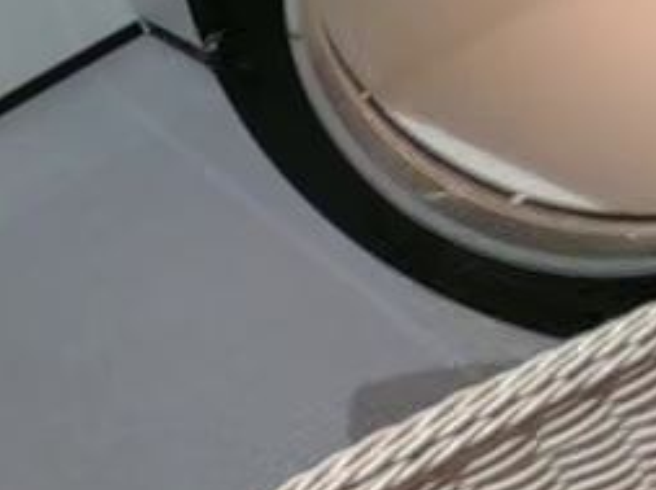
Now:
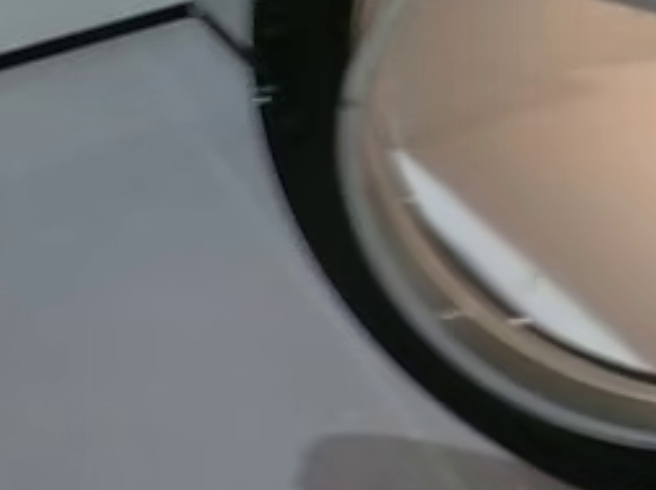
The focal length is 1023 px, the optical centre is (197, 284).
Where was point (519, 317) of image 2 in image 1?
[520, 195]
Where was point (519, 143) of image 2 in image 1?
[467, 17]
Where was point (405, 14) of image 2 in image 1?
out of view
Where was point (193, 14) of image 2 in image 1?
[145, 30]
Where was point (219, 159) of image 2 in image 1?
[200, 158]
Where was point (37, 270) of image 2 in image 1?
[51, 307]
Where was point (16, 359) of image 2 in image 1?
[51, 394]
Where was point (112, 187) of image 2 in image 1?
[104, 211]
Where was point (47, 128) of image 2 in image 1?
[29, 173]
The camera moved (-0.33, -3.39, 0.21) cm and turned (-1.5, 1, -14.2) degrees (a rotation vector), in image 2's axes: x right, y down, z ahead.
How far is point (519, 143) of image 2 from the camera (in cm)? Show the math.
In image 1: (467, 17)
Lens distortion: small
Corrected for the turn = (467, 17) rotated by (1.5, -1, 14.2) degrees = (510, 62)
Parallax in y = 62 - 143 = -81 px
Pixels from centre = 62 - 284 = -222 px
Depth = (focal length * move down - pixels from centre * move ahead) / parallax = (1023 * (-3.39) - (-222) * 0.21) / (-81) = (-3467.97 - (-46.62)) / (-81) = -3421.35 / (-81) = 42.2 cm
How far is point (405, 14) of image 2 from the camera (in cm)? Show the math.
In image 1: out of view, so can't triangulate
Estimated depth ≈ 42.1 cm
